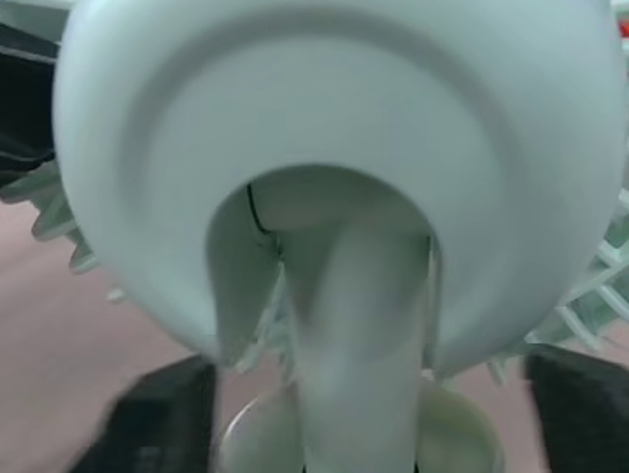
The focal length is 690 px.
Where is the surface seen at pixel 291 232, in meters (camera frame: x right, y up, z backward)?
(-0.003, 0.000, -0.077)

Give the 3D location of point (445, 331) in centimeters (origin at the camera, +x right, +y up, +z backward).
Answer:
(1.4, -1.0, -7.1)

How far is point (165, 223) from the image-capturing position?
0.202 ft

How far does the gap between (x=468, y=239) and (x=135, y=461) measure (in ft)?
0.127

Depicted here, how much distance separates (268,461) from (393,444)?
28mm

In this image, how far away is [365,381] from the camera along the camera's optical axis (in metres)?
0.092

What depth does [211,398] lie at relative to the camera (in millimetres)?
94

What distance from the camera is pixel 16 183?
9.2 centimetres

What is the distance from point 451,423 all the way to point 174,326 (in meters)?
0.069

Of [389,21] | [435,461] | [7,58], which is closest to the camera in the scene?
[389,21]

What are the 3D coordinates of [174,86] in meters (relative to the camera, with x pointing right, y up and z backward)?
(-0.011, 0.012, -0.056)

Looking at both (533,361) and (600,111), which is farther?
(533,361)

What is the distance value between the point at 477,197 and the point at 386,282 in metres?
0.024

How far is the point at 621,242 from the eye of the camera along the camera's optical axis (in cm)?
9.6

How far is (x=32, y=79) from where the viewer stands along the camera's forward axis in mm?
81

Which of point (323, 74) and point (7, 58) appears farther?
point (7, 58)

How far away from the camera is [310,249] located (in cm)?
7.7

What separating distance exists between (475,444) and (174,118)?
3.50 inches

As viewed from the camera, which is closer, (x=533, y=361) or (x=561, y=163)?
(x=561, y=163)

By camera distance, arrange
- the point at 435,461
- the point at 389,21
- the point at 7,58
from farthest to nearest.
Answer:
the point at 435,461 > the point at 7,58 > the point at 389,21

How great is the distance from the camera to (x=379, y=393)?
0.309ft

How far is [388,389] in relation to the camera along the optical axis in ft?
0.309
